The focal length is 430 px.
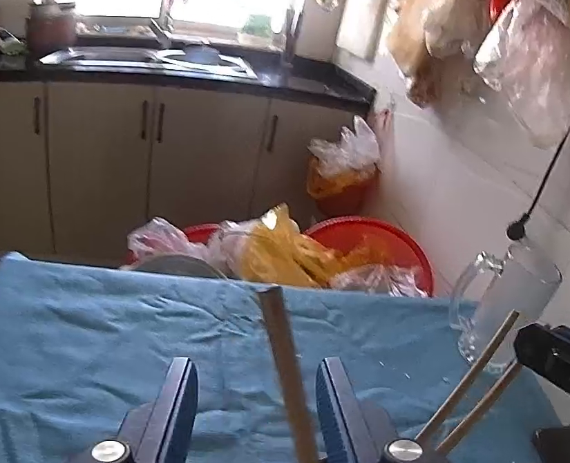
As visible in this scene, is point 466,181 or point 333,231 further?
point 333,231

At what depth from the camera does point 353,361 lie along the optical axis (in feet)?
1.50

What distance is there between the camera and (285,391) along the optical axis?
0.21m

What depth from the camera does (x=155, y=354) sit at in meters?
0.40

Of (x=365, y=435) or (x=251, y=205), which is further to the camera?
(x=251, y=205)

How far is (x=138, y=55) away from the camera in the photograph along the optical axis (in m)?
1.44

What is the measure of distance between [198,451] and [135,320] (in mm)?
171

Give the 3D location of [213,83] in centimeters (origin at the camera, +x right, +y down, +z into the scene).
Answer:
(-21.9, -47.2, 127.7)

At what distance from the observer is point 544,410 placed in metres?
0.44

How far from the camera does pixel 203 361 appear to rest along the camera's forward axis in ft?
1.35

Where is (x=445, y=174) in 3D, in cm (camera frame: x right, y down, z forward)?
(38.6, -14.0, 96.3)

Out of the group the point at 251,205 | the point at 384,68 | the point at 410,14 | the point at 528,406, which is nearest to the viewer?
the point at 528,406

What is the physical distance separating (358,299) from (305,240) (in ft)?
1.26

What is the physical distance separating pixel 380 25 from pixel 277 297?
4.629 ft

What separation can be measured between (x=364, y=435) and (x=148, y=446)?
0.05 metres

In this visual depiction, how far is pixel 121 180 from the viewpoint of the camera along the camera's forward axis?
54.83 inches

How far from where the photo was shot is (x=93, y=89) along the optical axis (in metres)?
1.21

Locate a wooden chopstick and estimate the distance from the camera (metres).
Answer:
[293,401], 0.209 metres
